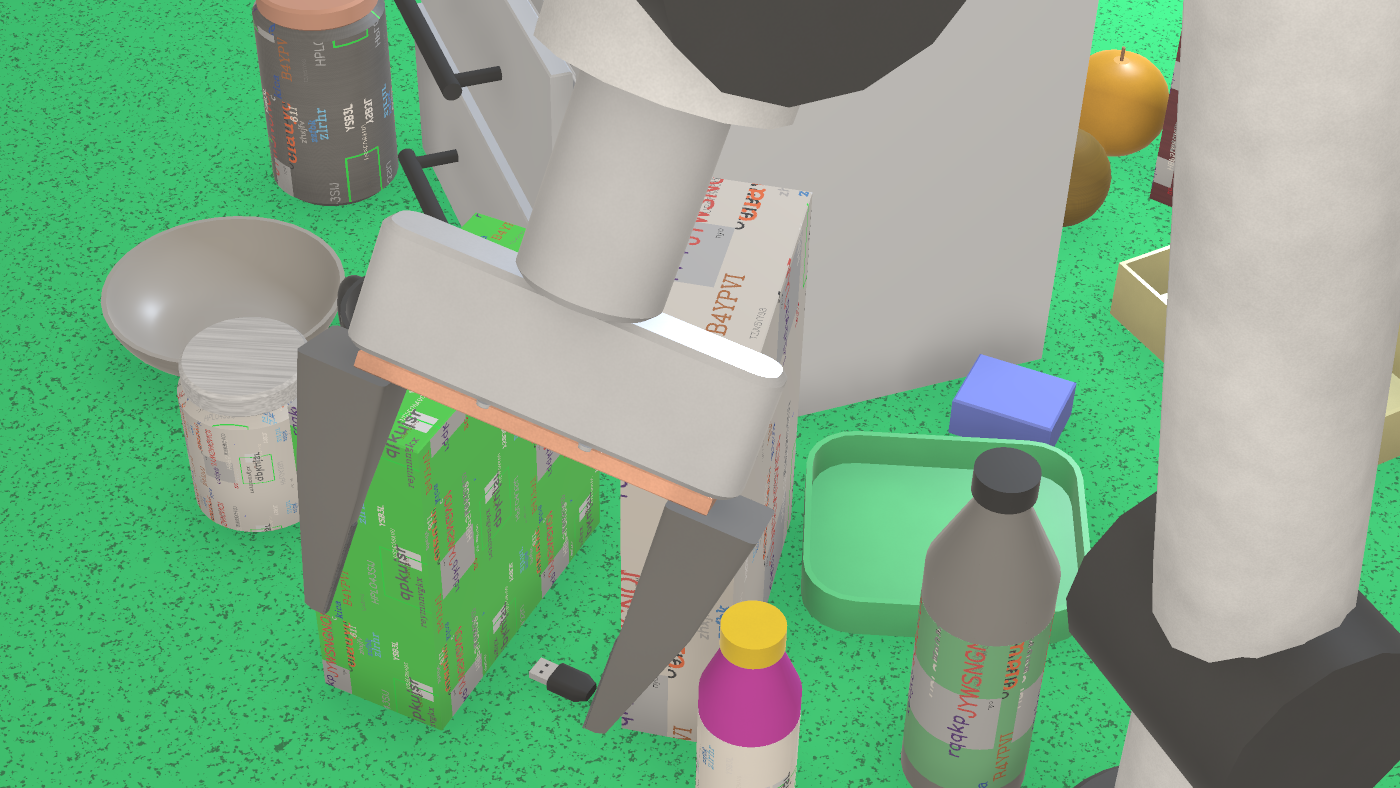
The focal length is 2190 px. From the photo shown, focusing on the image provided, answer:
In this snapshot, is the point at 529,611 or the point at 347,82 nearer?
the point at 529,611

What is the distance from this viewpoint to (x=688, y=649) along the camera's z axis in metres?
1.064

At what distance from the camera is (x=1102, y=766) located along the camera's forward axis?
3.615 ft

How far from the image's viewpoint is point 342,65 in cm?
137.4

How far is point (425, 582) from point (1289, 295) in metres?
0.471

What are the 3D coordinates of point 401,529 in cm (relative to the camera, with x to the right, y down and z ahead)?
(-14.0, 6.3, 102.4)

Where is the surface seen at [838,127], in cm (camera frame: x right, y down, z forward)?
(7.4, -14.2, 116.9)

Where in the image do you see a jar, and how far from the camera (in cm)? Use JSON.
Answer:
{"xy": [241, 421], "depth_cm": 115.8}

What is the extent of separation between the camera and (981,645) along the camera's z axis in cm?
100.0

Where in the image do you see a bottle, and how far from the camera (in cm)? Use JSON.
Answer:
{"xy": [982, 634], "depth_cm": 99.5}

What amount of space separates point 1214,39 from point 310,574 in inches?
13.02

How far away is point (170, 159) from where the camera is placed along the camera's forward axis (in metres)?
1.484

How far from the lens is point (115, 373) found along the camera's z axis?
1.315 metres

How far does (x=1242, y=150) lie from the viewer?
69.0 centimetres

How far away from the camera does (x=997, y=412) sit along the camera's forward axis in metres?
1.264

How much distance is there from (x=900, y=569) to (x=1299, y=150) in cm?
55.3

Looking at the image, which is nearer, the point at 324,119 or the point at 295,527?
the point at 295,527

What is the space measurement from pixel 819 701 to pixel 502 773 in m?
0.168

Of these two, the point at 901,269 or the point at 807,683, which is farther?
the point at 901,269
